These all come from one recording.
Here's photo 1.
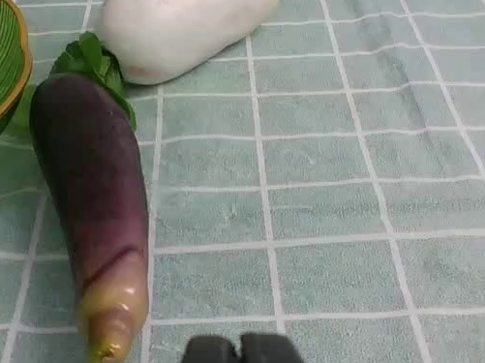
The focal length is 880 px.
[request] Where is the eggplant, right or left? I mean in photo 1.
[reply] Left.
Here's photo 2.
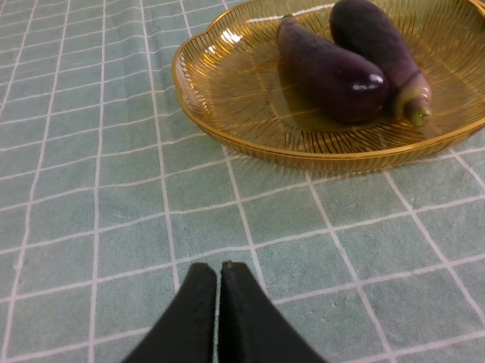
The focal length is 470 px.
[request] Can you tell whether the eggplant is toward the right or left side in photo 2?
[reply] Right.
